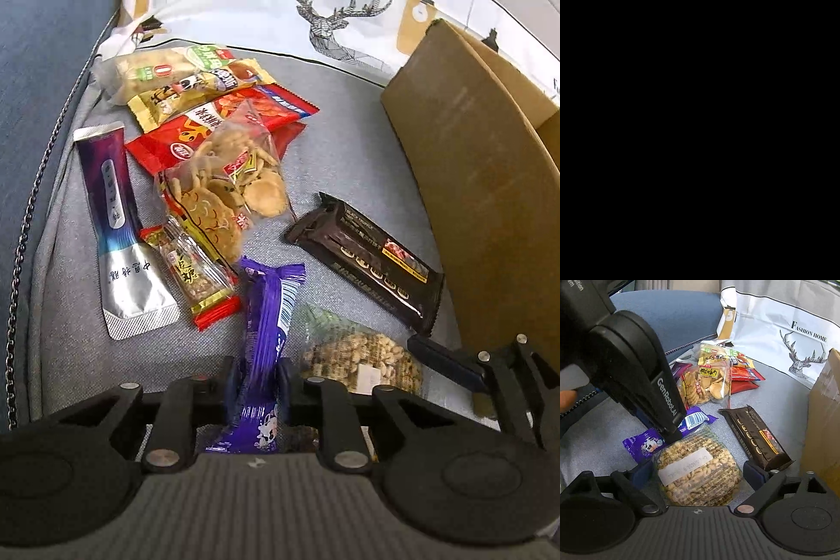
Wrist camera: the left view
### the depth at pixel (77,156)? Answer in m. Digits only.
0.181

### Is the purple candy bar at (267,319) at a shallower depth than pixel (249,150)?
Yes.

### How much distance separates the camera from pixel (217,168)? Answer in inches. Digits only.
6.2

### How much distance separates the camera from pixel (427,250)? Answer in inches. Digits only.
9.7

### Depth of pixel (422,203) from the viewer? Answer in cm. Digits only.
26.6

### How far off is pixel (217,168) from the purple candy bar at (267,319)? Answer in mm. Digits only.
81

